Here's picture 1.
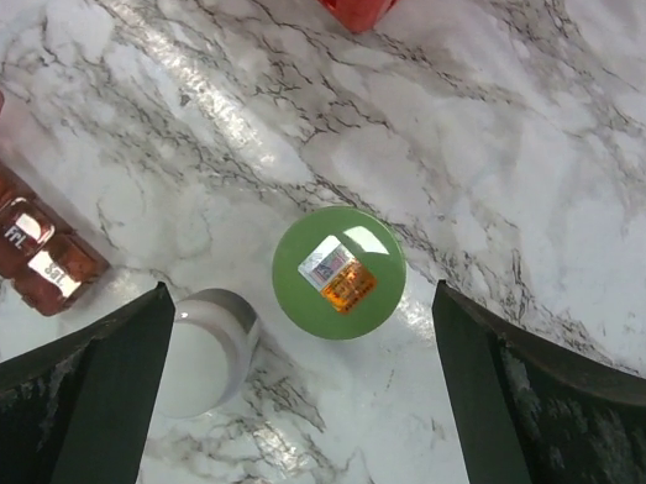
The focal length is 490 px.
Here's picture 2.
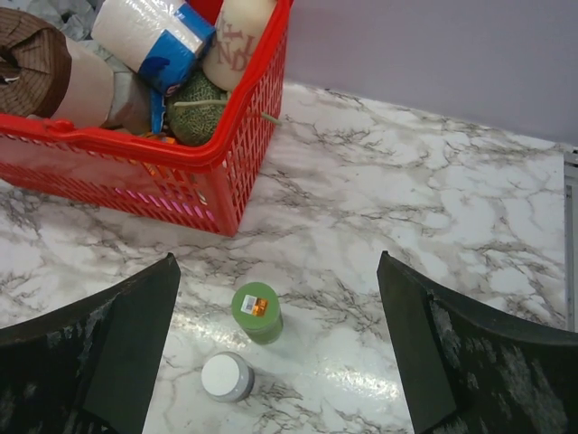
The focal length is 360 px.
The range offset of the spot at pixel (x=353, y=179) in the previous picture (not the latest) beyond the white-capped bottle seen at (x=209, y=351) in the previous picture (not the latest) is 9.0cm.
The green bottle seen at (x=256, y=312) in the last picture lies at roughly 36.3cm from the camera.
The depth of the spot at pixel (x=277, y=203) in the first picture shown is 28.2cm.
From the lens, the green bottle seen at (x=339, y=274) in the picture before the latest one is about 17.7cm away.
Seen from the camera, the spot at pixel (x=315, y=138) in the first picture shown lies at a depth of 28.4cm.
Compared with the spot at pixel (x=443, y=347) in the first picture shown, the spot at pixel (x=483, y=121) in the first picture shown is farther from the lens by 14.7cm.
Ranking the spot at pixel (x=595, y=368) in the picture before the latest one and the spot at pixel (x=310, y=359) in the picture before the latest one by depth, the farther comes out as the spot at pixel (x=310, y=359) in the picture before the latest one.
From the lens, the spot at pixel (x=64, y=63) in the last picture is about 35.2cm away.
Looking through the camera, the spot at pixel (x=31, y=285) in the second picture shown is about 49.3cm away.
